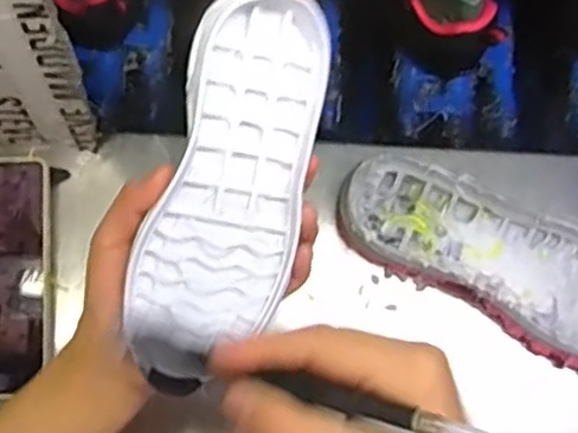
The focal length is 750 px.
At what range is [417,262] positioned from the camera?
1.669 ft

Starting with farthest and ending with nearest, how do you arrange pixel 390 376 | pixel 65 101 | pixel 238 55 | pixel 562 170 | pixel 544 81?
pixel 544 81 → pixel 562 170 → pixel 65 101 → pixel 238 55 → pixel 390 376

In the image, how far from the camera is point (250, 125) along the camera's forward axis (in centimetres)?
38.1

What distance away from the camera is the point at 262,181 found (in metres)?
0.385

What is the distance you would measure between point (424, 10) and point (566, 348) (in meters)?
0.263

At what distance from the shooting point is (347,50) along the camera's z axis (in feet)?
2.470

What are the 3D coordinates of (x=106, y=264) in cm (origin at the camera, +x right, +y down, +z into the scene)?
(-9.6, 2.5, 39.0)

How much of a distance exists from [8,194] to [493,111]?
1.248 feet

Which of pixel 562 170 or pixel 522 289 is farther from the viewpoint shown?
pixel 562 170

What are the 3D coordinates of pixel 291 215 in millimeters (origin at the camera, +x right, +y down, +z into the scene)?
(1, 0, 387)

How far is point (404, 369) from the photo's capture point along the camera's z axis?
29.3cm

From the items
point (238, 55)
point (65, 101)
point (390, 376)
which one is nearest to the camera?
point (390, 376)

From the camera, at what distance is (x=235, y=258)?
39.0 centimetres

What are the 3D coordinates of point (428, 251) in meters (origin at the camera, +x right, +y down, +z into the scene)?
(0.097, 0.025, 0.529)

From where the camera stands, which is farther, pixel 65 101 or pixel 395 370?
pixel 65 101

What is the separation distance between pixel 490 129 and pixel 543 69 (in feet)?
0.803

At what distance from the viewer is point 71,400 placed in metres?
0.391

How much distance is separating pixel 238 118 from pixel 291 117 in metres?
0.028

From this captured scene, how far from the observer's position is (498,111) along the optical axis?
0.618m

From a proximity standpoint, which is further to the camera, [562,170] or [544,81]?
[544,81]

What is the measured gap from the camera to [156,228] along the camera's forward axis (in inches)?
15.01

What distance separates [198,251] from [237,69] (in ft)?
0.309

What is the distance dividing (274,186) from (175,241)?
5.8 centimetres
